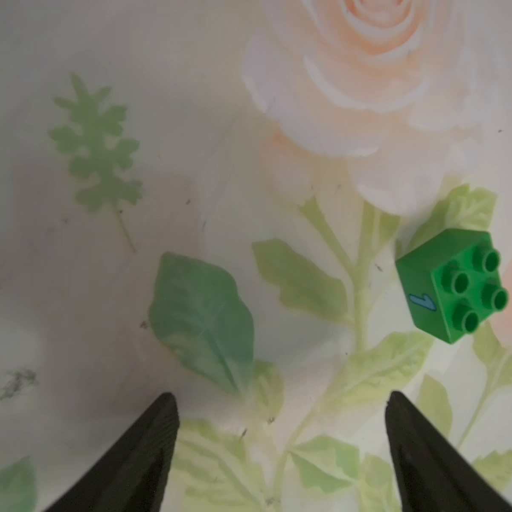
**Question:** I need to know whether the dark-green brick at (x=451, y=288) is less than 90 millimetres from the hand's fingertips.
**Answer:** Yes.

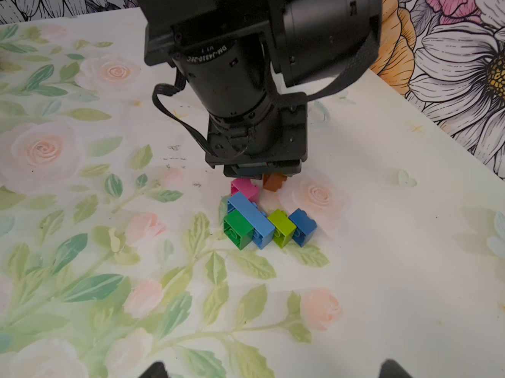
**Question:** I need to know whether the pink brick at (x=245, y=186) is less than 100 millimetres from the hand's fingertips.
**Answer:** No.

